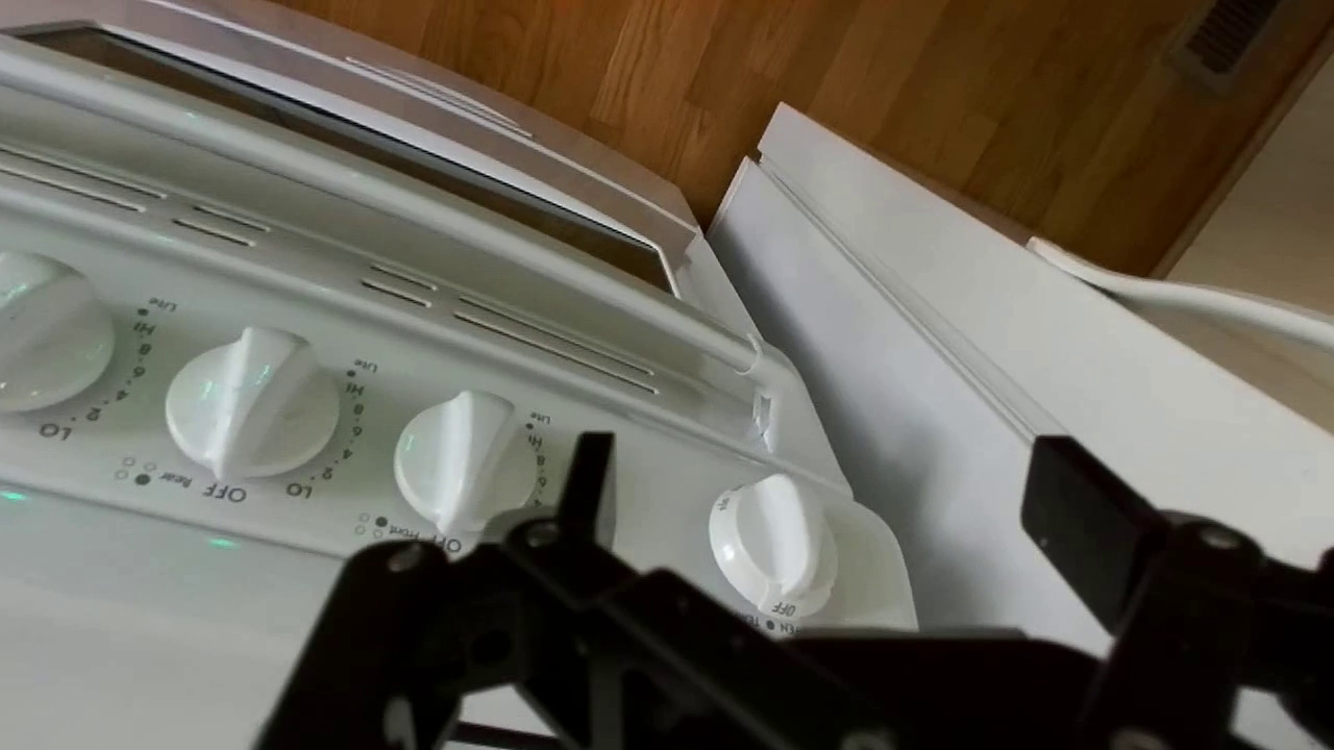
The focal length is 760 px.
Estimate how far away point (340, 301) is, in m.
0.33
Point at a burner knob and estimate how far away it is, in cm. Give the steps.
Position in the image: (775, 553)
Opposite edges: (749, 486), (801, 617)
Span in the image = √((801 - 749)² + (617 - 486)²) = 141 px
True span ≈ 5.6 cm
Depth = focal length × true span / span in the image = 760 × 5.6 / 141 = 30.2 cm
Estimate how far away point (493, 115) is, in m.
0.82
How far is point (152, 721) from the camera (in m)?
0.24
